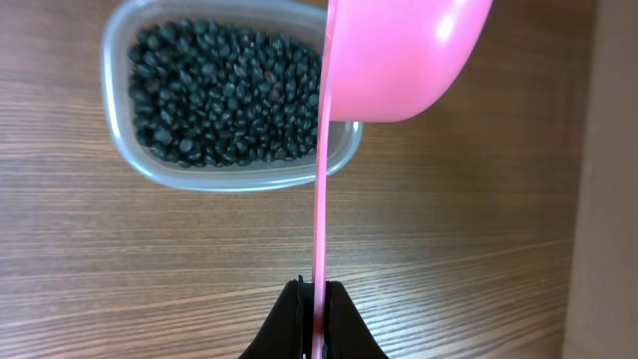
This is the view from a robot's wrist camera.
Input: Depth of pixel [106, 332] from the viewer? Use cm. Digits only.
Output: 25.1
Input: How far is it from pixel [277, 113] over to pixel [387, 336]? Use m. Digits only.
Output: 0.271
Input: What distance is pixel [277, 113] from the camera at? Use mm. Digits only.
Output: 246
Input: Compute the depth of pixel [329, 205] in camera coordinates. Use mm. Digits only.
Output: 312
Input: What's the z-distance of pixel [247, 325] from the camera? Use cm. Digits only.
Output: 29.4
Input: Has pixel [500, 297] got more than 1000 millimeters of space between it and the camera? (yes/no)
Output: No.
